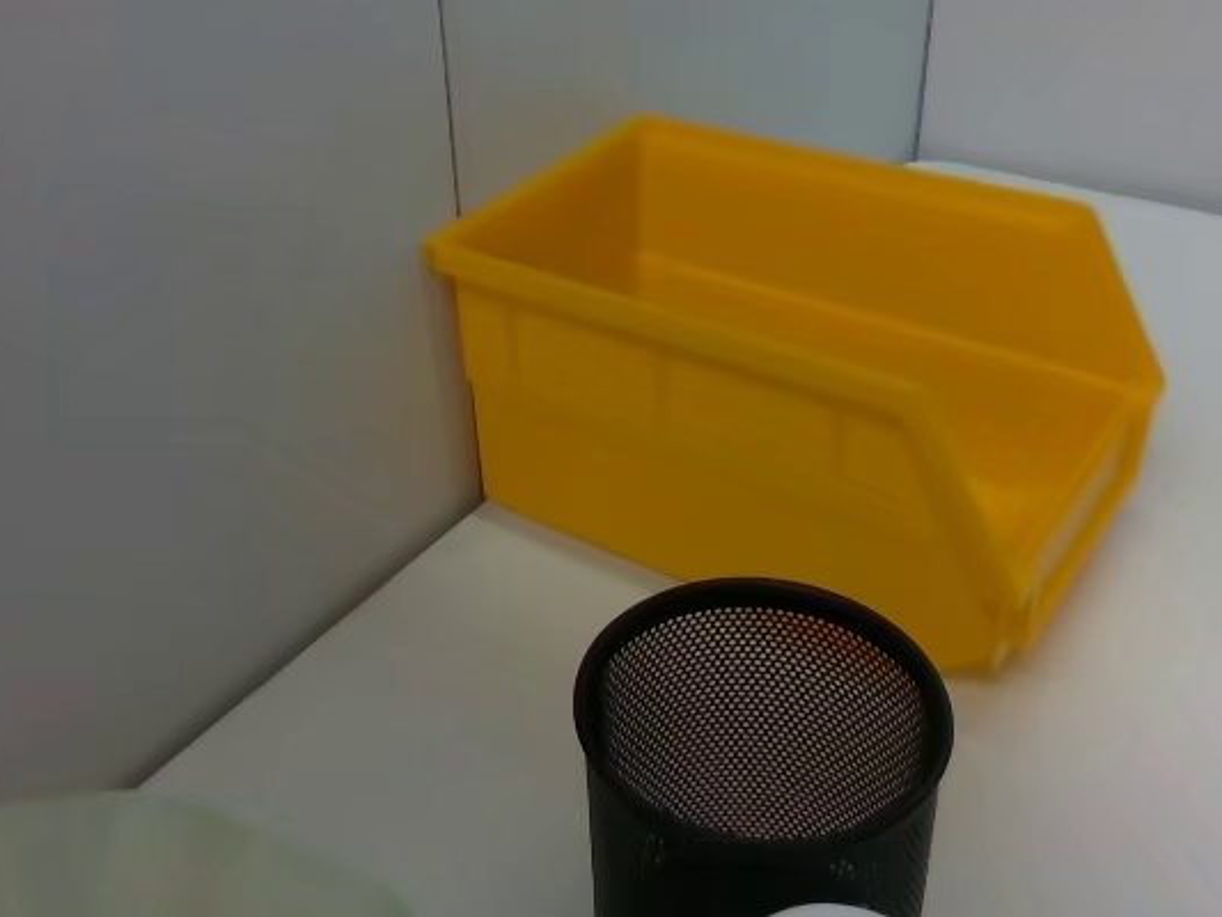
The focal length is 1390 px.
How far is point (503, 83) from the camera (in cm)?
49.2
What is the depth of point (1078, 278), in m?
0.482
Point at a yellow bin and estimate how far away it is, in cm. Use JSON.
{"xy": [865, 379], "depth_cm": 39.3}
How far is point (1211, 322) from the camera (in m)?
0.637
